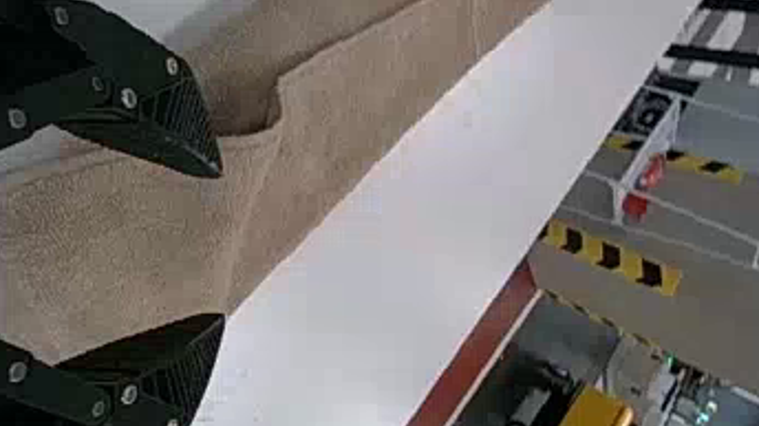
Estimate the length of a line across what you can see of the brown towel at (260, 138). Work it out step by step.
Actual size: about 13.7 cm
Opposite edges: (200, 49), (318, 222)
Size in the image = sqrt((318 - 200)^2 + (222 - 49)^2) = 209 px
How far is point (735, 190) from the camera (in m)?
2.155
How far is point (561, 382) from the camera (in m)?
3.970
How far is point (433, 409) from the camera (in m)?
2.759
